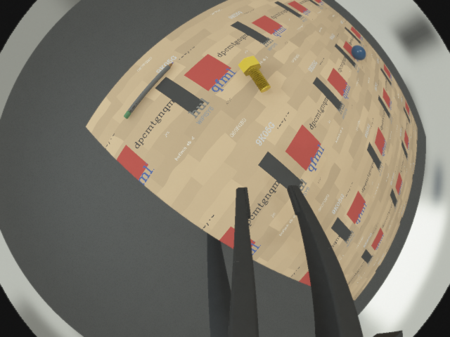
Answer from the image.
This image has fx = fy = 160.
hand lateral shift for the pen (inches; count left as positive) = 5.1
the pen forward distance from tips along the approach axis (inches) = 4.9
